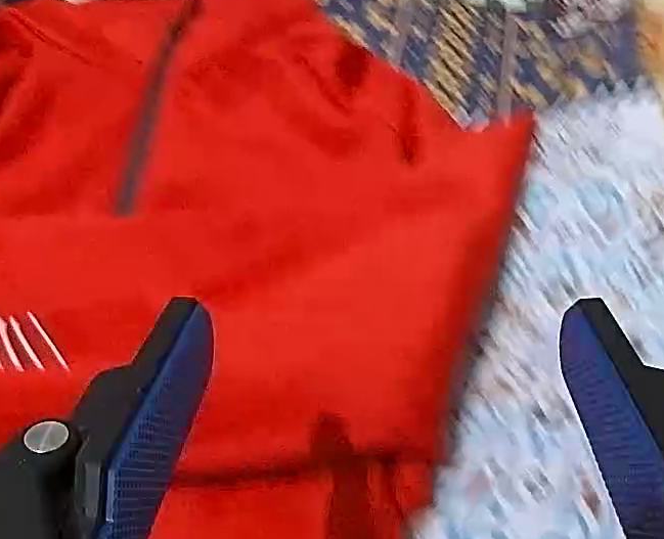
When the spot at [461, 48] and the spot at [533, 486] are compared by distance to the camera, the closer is the spot at [533, 486].
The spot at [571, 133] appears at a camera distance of 0.271 m.
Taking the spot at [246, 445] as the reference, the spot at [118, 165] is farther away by 0.160 m.
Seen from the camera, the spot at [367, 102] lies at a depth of 0.338 m.
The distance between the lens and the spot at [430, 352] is 0.199 m.
